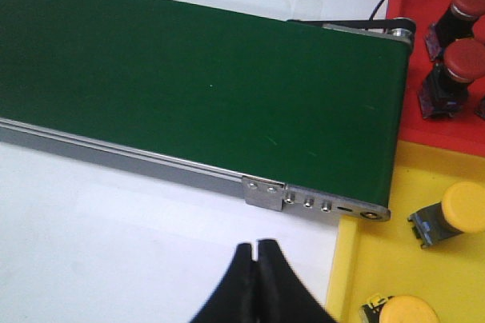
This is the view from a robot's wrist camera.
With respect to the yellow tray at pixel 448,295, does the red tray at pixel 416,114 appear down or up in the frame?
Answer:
up
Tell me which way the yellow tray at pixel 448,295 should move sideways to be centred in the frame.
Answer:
left
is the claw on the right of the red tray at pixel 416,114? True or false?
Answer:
False
